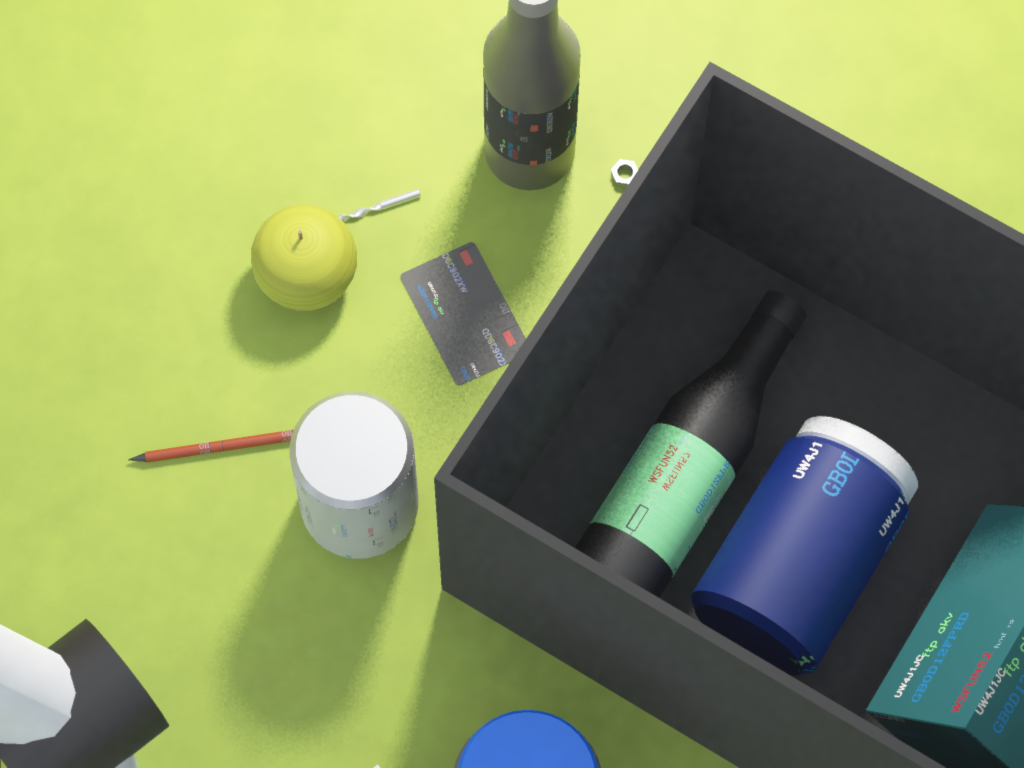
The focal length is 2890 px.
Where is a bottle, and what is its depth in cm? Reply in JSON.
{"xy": [531, 95], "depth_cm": 175.7}
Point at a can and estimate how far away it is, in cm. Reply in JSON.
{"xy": [355, 474], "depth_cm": 170.4}
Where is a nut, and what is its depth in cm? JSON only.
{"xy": [622, 166], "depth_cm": 188.9}
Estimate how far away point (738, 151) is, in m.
1.74
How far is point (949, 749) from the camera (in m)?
1.70
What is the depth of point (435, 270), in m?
1.87
